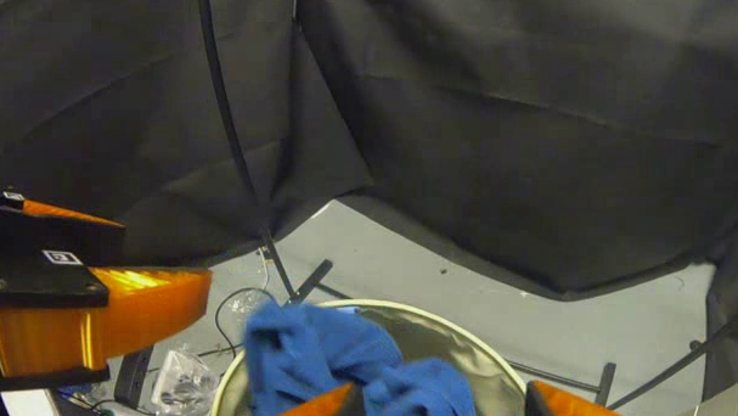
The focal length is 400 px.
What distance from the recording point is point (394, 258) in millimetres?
1104

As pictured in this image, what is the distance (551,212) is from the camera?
2.883 ft

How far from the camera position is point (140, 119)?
0.825 m

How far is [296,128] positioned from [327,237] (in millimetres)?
379

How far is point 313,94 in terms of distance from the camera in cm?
106.6

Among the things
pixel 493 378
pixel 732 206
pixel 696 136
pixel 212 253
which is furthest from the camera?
pixel 212 253

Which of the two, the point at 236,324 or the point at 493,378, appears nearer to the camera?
the point at 493,378

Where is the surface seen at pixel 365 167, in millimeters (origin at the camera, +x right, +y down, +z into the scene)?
(-13, -139, 1174)

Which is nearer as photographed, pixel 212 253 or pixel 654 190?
pixel 654 190

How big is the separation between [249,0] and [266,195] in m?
0.609

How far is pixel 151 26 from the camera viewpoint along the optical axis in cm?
75.1

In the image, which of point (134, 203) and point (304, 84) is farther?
point (304, 84)

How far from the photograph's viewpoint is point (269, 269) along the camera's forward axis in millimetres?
1101

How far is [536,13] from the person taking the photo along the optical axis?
0.658 meters

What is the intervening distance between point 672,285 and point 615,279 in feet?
0.684

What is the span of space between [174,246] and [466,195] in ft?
2.732

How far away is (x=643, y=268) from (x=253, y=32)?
4.216 feet

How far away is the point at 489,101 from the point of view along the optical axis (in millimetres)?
822

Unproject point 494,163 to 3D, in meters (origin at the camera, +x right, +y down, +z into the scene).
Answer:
(0.298, -0.123, 0.897)

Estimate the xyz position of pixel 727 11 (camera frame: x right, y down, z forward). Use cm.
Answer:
(67.2, -46.4, 41.7)

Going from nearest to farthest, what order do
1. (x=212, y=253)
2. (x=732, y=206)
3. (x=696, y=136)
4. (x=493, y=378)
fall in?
(x=493, y=378) < (x=696, y=136) < (x=732, y=206) < (x=212, y=253)

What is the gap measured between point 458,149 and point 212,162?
642mm

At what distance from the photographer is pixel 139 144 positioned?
0.847 meters
